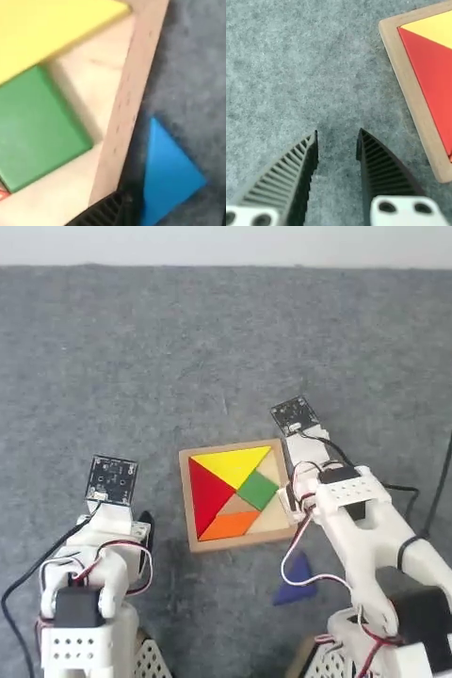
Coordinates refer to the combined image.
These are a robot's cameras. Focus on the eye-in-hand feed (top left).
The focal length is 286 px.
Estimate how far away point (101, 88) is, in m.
0.109
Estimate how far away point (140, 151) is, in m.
0.117
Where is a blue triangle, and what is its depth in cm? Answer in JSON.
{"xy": [168, 169], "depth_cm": 11.3}
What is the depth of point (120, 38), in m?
0.106
